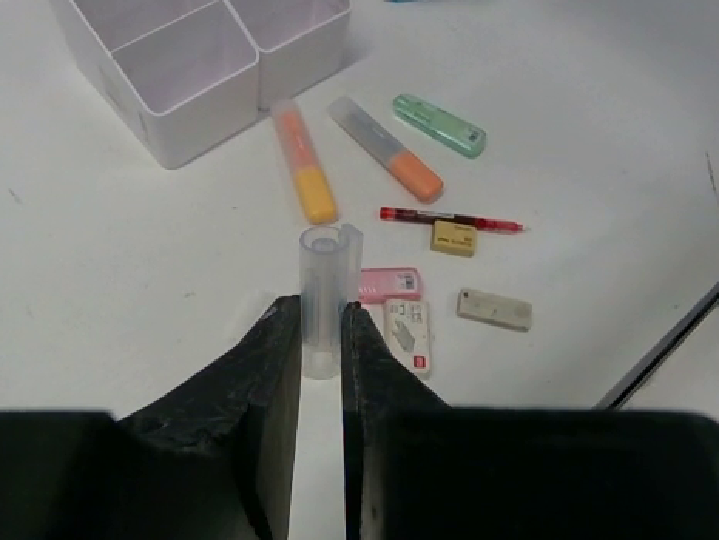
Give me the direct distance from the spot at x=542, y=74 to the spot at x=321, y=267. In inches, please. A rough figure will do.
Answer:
20 inches
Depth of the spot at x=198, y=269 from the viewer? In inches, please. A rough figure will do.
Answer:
17 inches
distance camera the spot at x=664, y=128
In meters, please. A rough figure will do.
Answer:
0.56 meters
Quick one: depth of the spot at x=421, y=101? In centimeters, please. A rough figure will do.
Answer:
52 centimeters
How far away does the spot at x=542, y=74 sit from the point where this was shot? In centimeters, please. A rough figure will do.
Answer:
57 centimeters
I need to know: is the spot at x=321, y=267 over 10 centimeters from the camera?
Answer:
yes
